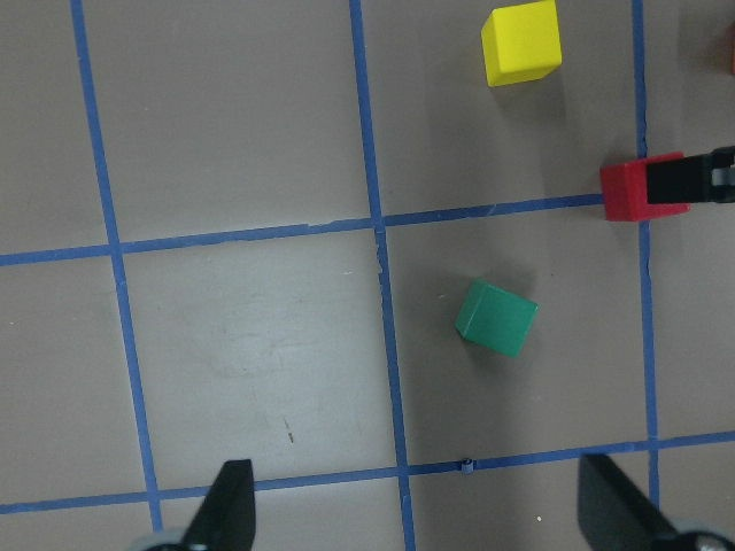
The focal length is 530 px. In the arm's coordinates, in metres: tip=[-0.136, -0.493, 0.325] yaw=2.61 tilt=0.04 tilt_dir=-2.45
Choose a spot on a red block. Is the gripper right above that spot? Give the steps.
Red block: pixel (624, 180)
Going straight down, the gripper lands at: (382, 313)
Error right in the picture ≈ 0.199 m
Error up in the picture ≈ 0.113 m
Picture right, in the arm's axes = (cos(yaw), sin(yaw)) = (cos(2.61), sin(2.61)) = (-0.862, 0.507)
Picture up, in the arm's axes = (-sin(yaw), cos(yaw)) = (-0.507, -0.862)
Move = error right × picture right + error up × picture up = 0.199 × (-0.862, 0.507) + 0.113 × (-0.507, -0.862) = (-0.229, 0.003) m
Target = tip + move = (-0.136, -0.493) + (-0.229, 0.003) = (-0.365, -0.490) m
Length of the move = √((-0.229)² + 0.003²) = 0.229 m
Lined up (within 0.02 m)? 0.229 ≥ 0.02, so no
